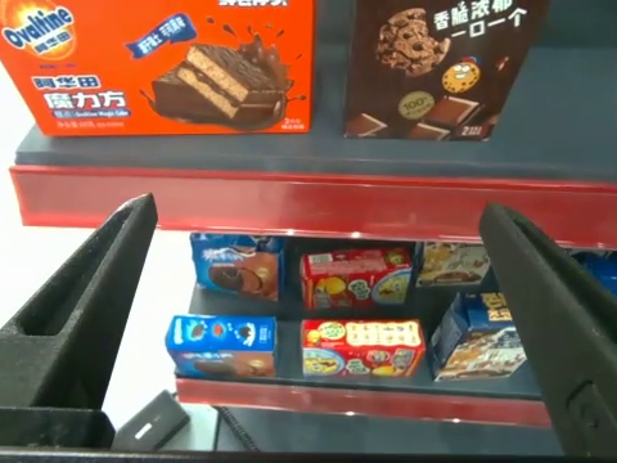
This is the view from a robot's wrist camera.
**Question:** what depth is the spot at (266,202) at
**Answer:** 25.1 cm

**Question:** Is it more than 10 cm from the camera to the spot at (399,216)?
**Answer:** yes

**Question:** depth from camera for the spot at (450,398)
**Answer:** 55.9 cm

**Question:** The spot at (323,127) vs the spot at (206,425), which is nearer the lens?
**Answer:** the spot at (323,127)

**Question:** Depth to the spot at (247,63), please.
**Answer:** 22.3 cm

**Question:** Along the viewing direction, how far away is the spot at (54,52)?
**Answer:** 21.2 cm

